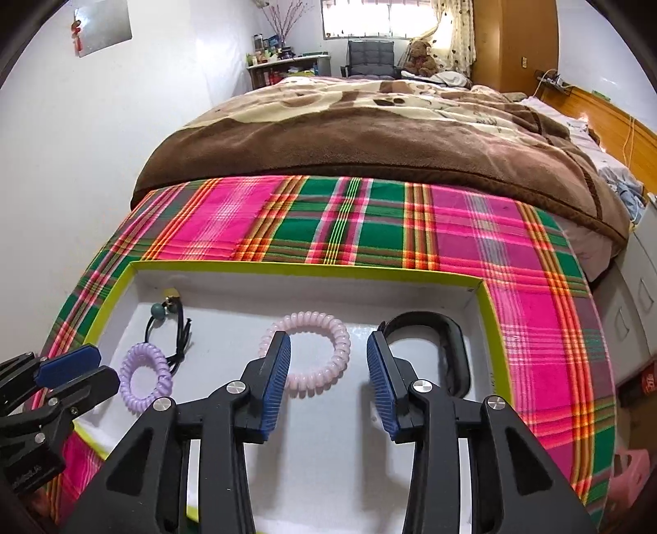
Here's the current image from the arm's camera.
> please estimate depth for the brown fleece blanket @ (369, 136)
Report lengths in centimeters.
53.4 centimeters
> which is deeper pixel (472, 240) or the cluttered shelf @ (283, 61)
The cluttered shelf @ (283, 61)
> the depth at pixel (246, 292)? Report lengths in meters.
0.172 meters
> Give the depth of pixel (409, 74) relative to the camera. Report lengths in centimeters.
164.0 centimeters
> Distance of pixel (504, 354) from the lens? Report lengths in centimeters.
10.3 centimeters
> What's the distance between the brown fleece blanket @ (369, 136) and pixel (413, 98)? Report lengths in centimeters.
45.4 centimeters
